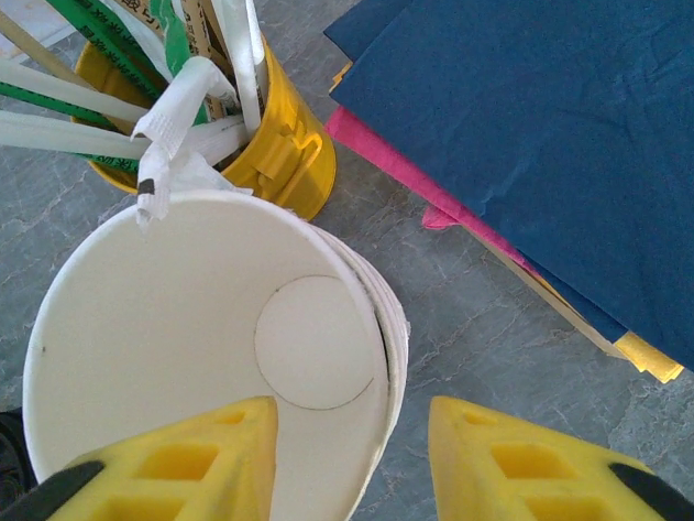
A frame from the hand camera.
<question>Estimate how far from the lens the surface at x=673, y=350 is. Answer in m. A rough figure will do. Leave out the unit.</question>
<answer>0.17</answer>
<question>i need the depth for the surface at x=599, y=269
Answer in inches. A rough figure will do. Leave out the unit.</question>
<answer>7</answer>
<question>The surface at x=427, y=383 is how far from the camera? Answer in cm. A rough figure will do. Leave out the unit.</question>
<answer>26</answer>
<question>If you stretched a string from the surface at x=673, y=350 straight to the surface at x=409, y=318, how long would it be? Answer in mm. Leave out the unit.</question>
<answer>132</answer>
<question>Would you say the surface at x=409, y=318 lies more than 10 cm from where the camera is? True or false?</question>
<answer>true</answer>
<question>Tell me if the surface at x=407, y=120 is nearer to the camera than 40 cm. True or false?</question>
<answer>true</answer>
